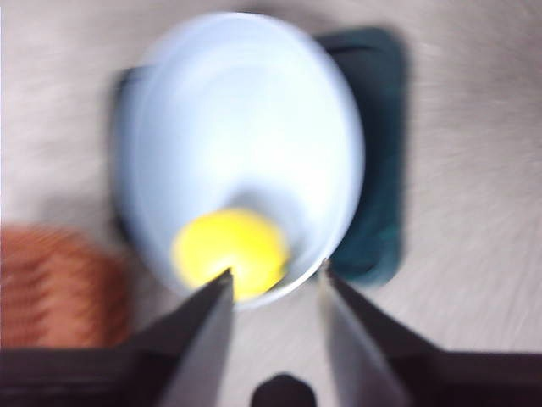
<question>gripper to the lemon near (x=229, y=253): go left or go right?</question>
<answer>Left.</answer>
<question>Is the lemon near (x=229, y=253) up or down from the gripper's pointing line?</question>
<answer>Down.</answer>
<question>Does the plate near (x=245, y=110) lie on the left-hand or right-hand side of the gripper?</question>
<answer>Left.</answer>
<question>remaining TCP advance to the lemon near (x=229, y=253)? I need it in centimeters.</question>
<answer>10.0 cm.</answer>
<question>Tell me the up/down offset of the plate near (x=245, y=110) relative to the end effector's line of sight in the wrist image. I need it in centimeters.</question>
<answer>3.5 cm up.</answer>
